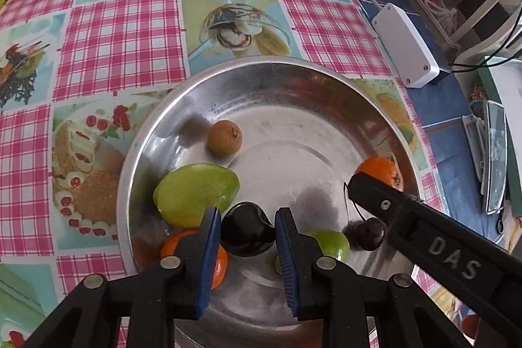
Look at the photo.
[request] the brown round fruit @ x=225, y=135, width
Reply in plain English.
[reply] 2.4 centimetres, roughly.
